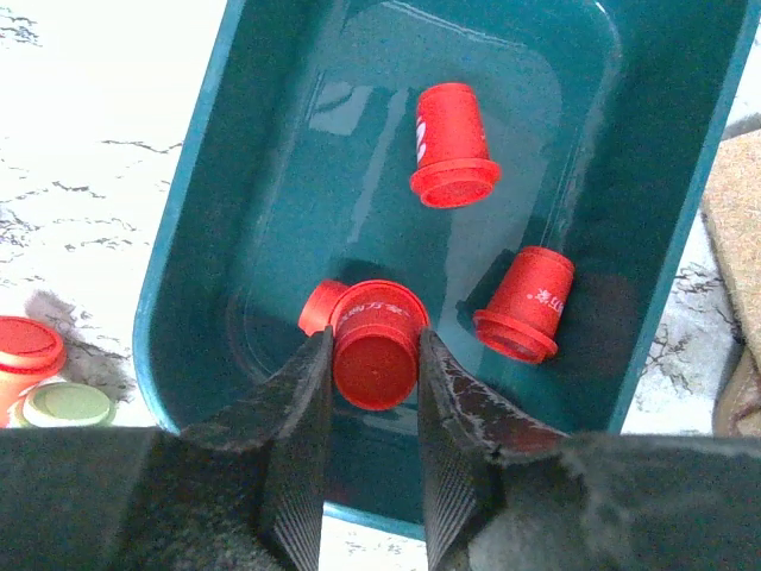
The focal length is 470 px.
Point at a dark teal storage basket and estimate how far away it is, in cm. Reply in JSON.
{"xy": [202, 226], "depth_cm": 16.4}
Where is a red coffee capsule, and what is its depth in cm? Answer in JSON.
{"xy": [375, 363], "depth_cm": 12.7}
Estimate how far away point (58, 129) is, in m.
0.204
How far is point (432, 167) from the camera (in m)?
0.179
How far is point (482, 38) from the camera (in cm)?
20.9
